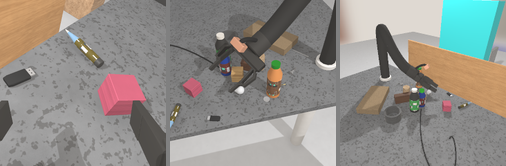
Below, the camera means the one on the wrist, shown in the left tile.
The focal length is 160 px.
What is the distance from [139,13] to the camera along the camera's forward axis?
53.8 centimetres

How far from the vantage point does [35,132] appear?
194 millimetres

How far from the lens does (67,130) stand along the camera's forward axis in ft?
0.684

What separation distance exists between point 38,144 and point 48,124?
0.092 feet

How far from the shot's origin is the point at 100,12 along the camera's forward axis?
451mm

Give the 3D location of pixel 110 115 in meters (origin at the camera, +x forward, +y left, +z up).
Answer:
(0.243, -0.042, -0.051)

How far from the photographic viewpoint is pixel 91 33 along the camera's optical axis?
14.51 inches

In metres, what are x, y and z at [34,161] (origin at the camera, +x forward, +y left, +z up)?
(0.175, 0.054, -0.088)

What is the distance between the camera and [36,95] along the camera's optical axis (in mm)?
227

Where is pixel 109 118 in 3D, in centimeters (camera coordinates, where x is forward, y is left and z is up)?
(24.0, -4.0, -5.5)

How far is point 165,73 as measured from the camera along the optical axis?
14.23 inches

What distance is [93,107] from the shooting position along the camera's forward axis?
24.3 centimetres

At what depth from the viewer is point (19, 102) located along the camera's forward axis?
0.212 m
